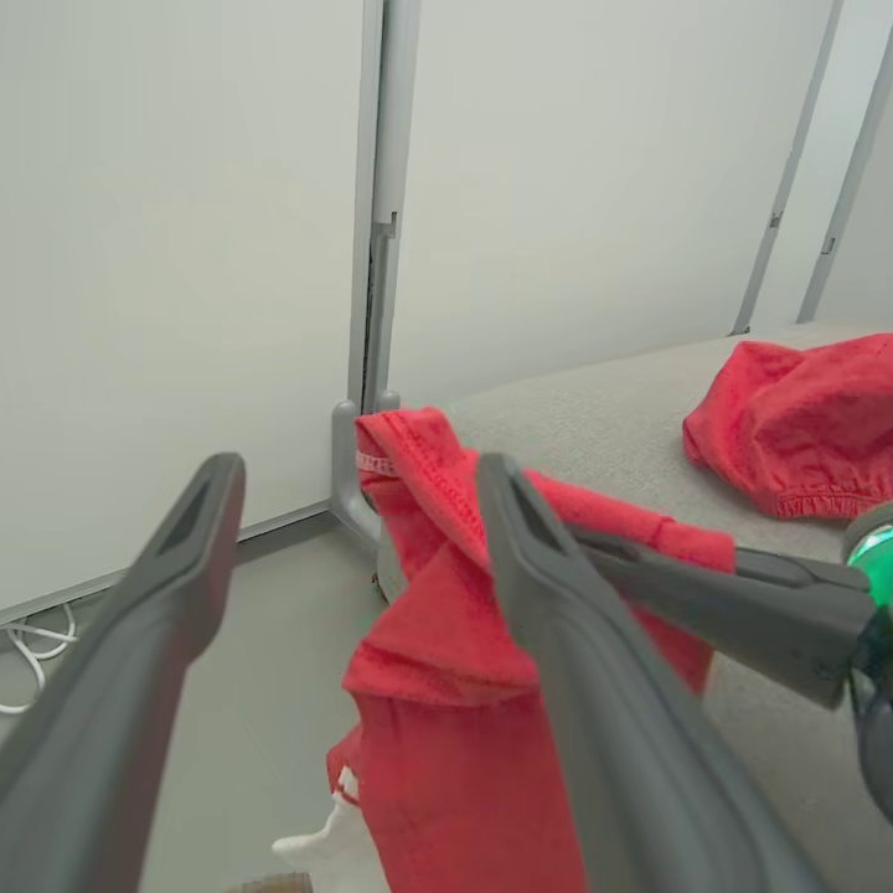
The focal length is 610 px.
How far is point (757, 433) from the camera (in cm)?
42.6
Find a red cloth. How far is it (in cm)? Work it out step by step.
Position in the image: (808, 429)
Edge pixels: (829, 346), (838, 517)
Apparent size = sqrt((838 - 829)**2 + (517 - 346)**2) = 171 px
Real size ~ 11.9 cm
Depth = focal length * real size / apparent size = 610 * 11.9 / 171 = 42.5 cm
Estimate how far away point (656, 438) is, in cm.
53.2
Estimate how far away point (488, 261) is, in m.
0.926
